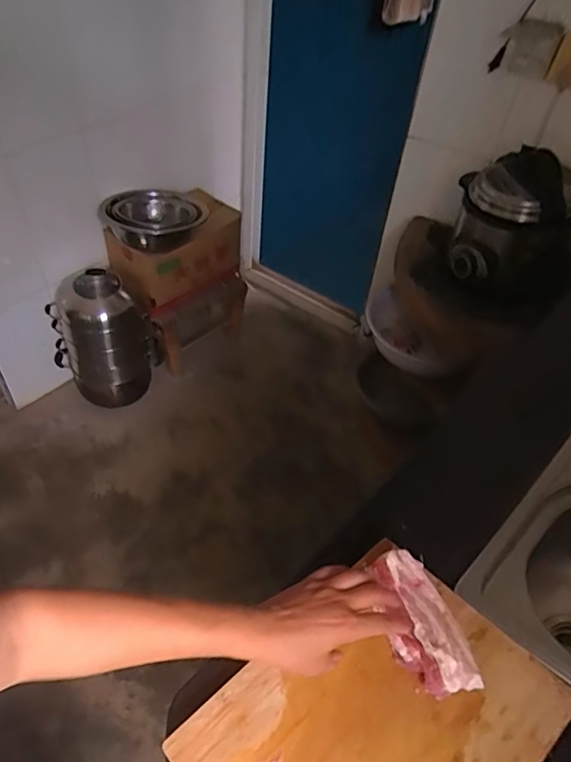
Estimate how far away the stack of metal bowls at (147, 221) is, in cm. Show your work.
Edges: (98, 215), (208, 215)
Physical size ≈ 36.7 cm
Size in the image = 208 − 98 = 110 px
Focal length ≈ 520 px
Distance = focal length × physical size / size in the image = 520 × 36.7 / 110 = 173.5 cm
